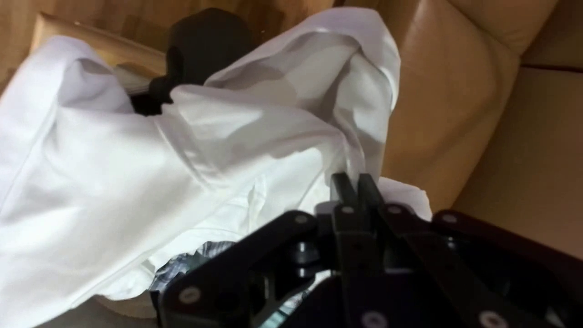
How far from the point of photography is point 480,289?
0.257 ft

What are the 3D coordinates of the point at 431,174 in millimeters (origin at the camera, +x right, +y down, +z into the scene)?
(402, 27, 976)

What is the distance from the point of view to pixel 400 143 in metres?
0.89

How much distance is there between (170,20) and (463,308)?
111.9 cm

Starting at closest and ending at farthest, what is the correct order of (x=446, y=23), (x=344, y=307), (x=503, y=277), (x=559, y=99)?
1. (x=344, y=307)
2. (x=503, y=277)
3. (x=446, y=23)
4. (x=559, y=99)

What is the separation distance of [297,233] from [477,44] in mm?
975

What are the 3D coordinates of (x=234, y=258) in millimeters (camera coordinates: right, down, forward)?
(-17, 28, 99)

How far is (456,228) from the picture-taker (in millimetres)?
116

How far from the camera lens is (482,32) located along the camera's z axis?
0.90m

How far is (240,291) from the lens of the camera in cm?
8.8

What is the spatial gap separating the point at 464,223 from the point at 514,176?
42.92 inches

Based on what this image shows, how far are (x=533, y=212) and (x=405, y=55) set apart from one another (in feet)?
1.98

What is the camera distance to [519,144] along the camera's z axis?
102.1 centimetres

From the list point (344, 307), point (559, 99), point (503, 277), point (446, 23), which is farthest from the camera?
point (559, 99)

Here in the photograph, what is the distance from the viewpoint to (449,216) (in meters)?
0.12

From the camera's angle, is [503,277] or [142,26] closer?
[503,277]

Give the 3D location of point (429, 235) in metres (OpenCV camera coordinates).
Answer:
(0.042, 0.022, 0.104)

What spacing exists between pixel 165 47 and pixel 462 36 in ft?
2.77

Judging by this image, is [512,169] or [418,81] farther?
[512,169]

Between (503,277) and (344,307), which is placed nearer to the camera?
(344,307)

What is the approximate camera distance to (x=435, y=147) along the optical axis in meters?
0.94

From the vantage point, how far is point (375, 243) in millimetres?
100

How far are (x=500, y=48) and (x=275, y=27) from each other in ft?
2.24
